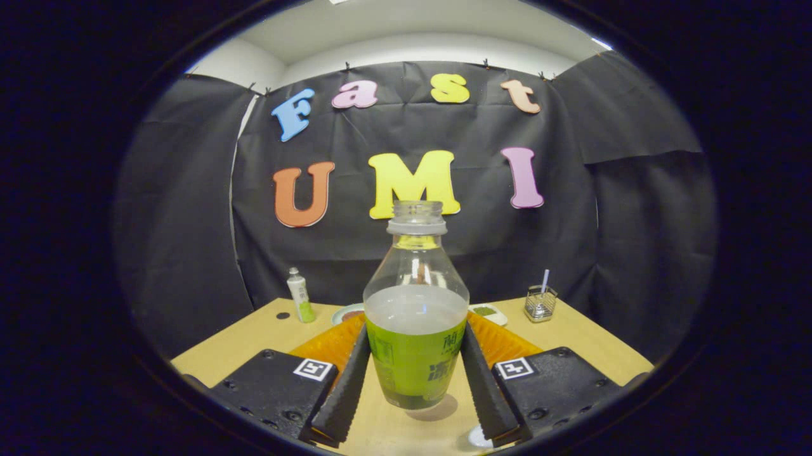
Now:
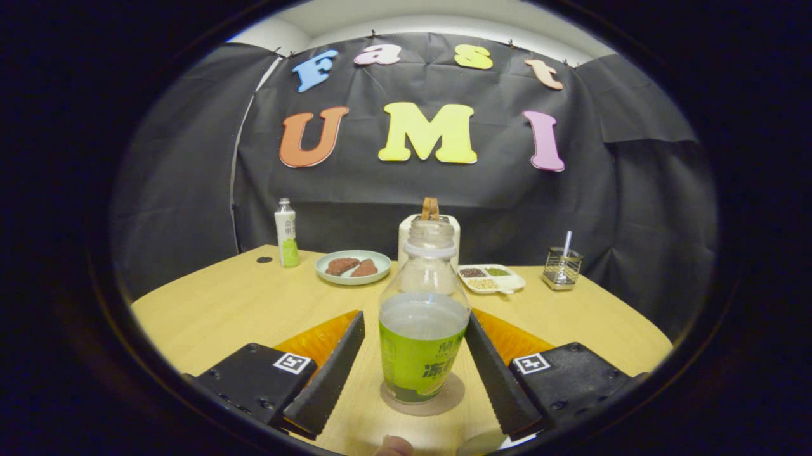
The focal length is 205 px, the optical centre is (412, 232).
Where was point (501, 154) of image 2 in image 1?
[482, 200]
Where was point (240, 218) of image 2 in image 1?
[248, 274]
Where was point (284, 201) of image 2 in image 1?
[293, 271]
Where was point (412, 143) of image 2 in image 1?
[399, 198]
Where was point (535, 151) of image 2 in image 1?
[515, 191]
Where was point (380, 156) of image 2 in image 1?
[372, 214]
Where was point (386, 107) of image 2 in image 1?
[370, 161]
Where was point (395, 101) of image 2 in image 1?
[378, 152]
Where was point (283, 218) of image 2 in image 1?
[296, 286]
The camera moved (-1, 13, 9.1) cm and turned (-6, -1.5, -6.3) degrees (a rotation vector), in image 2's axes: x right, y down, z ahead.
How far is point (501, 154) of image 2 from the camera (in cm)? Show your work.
In image 1: (482, 200)
Lens distortion: too large to triangulate
Estimated depth ≈ 62.4 cm
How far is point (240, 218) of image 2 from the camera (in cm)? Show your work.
In image 1: (248, 274)
Lens distortion: too large to triangulate
Estimated depth ≈ 68.9 cm
